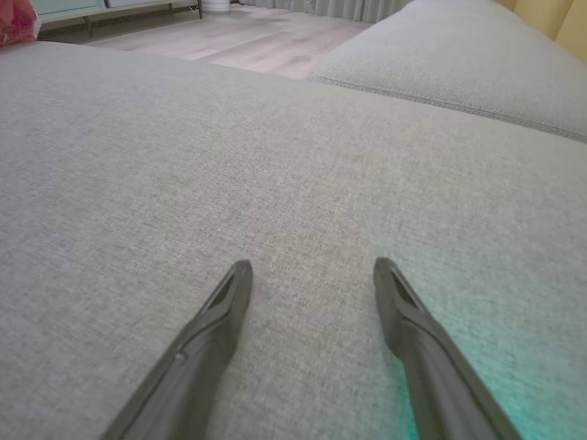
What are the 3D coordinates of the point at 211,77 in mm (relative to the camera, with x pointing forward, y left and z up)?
(266, 68, 120)

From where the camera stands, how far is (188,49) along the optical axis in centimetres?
189.7

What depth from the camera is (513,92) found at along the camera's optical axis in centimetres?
40.9

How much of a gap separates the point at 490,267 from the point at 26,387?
0.153 m

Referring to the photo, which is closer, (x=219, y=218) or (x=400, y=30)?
(x=219, y=218)

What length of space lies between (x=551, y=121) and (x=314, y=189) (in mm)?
422

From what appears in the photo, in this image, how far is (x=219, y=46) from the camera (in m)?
1.987

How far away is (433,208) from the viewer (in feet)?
0.439

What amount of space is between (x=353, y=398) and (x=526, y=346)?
0.193 feet

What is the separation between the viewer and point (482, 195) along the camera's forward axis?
5.70 inches

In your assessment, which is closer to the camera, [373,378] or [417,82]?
[373,378]

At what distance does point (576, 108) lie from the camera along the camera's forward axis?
38.7cm

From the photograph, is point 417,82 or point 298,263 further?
point 417,82

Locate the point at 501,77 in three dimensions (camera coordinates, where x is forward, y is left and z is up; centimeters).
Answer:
(43.4, -30.4, 20.9)

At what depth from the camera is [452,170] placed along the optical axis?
0.161 m

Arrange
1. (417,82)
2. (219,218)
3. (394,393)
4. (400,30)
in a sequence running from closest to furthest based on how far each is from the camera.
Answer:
(394,393), (219,218), (417,82), (400,30)

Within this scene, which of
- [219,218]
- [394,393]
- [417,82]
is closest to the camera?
[394,393]

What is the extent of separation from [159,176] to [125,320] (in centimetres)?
7.3

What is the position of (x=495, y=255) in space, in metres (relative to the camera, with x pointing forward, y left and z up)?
(0.114, -0.080, -0.014)

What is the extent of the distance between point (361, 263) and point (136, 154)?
0.409 ft

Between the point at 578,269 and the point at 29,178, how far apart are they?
0.241 metres

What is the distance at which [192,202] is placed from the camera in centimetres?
13.1

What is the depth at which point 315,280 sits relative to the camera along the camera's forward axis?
0.103 meters
